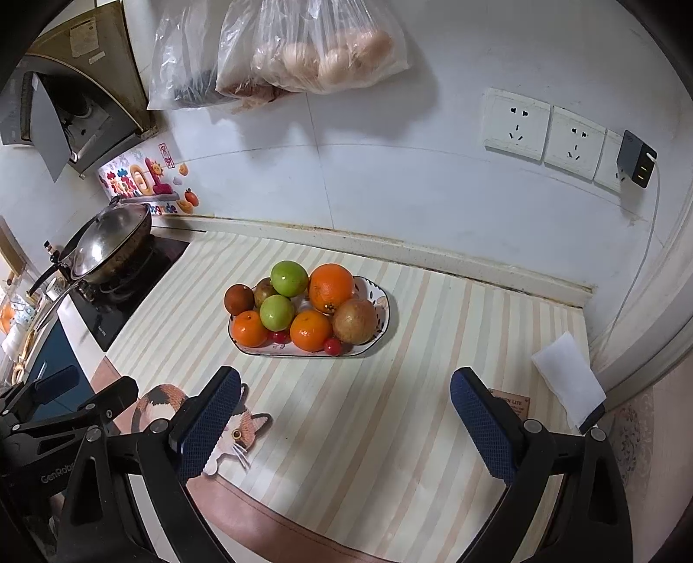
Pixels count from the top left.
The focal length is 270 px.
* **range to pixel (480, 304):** 42.9 centimetres
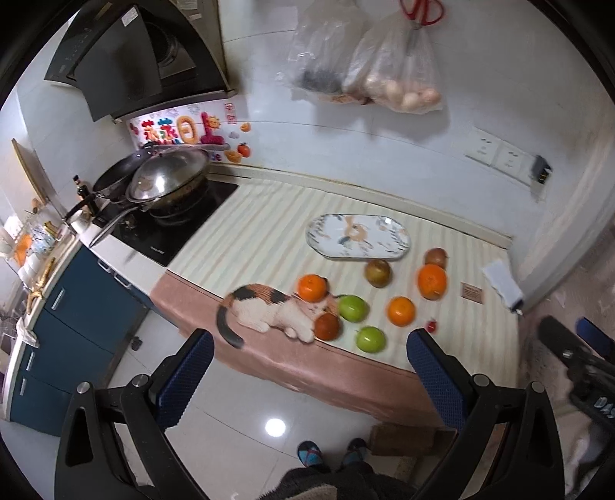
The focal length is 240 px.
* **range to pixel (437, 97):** 35.6 centimetres
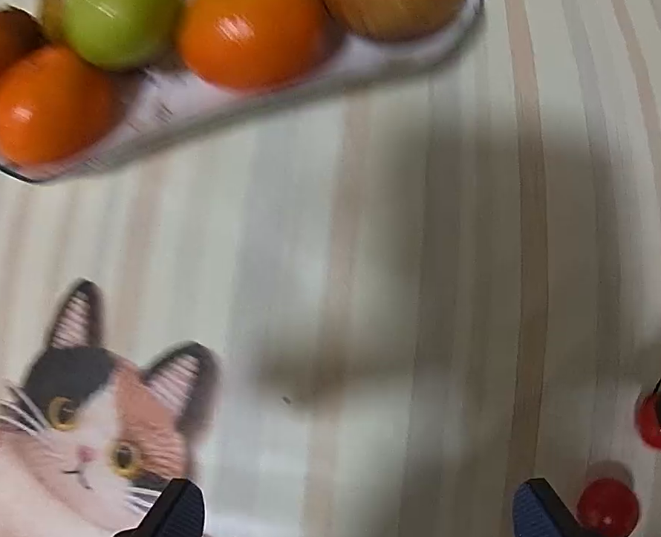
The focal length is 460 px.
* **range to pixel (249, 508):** 16.9 centimetres
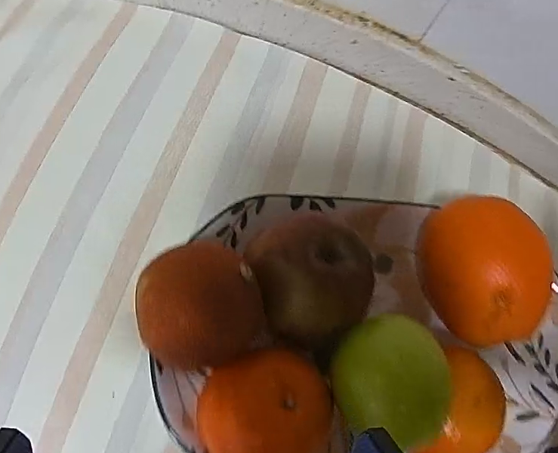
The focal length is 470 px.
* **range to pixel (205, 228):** 22.8 centimetres
